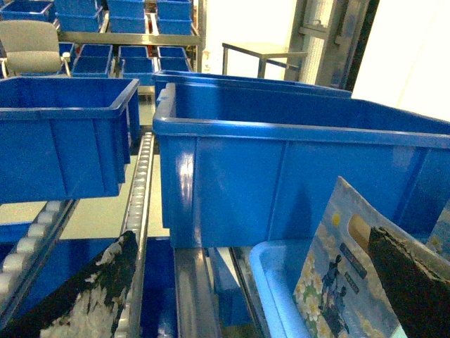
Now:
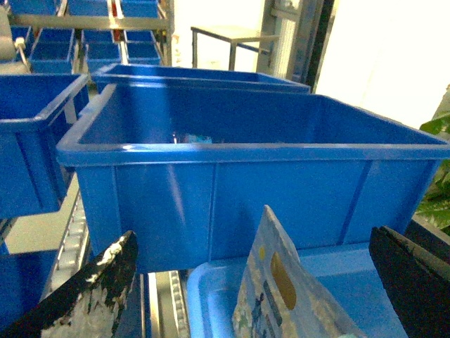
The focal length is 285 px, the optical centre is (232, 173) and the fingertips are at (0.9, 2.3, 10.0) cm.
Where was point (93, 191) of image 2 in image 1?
[175, 160]
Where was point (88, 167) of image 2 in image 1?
[177, 136]
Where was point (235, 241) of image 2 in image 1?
[294, 222]
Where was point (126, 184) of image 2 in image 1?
[206, 155]
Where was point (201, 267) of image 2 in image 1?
[260, 245]
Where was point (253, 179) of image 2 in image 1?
[317, 159]
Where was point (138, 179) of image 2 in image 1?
[216, 151]
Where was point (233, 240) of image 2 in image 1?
[292, 220]
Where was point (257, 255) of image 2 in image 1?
[330, 223]
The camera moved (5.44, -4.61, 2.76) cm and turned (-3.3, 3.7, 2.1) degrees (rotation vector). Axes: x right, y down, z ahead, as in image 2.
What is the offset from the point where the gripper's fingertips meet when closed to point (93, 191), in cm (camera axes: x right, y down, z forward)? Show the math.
In image 1: (175, 160)
Lens distortion: small
With the camera's turn undone = (175, 160) rotated by (3.3, -3.7, -2.1) degrees = (155, 146)
Disparity in x = 155 - 93 = 62 px
Pixels from centre = 155 - 232 = -77 px
Depth = (focal length * move right - pixels from centre * move ahead) / disparity = (285 * 5.44 - (-77) * 2.76) / 62 = (1550.4 - (-212.52)) / 62 = 1762.92 / 62 = 28.4 cm
Right of the camera = (x - centre x) * depth / focal length = (93 - 232) * 28.4 / 285 = -13.9 cm
Down from the camera = (y - centre y) * depth / focal length = (191 - 173) * 28.4 / 285 = 1.8 cm
From the fingertips = (right, down, depth) - fingertips = (-13.9, 1.8, 28.4) - (0.9, 2.3, 10.0) = (-14.8, -0.5, 18.4) cm
Between the fingers? no
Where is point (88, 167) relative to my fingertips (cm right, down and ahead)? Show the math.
In image 1: (177, 136)
Lens distortion: small
With the camera's turn undone = (177, 136) rotated by (3.3, -3.7, -2.1) degrees = (155, 121)
Disparity in x = 155 - 88 = 67 px
Pixels from centre = 155 - 232 = -77 px
Depth = (focal length * move right - pixels from centre * move ahead) / disparity = (285 * 5.44 - (-77) * 2.76) / 67 = (1550.4 - (-212.52)) / 67 = 1762.92 / 67 = 26.3 cm
Right of the camera = (x - centre x) * depth / focal length = (88 - 232) * 26.3 / 285 = -13.3 cm
Down from the camera = (y - centre y) * depth / focal length = (167 - 173) * 26.3 / 285 = -0.6 cm
From the fingertips = (right, down, depth) - fingertips = (-13.3, -0.6, 26.3) - (0.9, 2.3, 10.0) = (-14.2, -2.9, 16.3) cm
Between the fingers? no
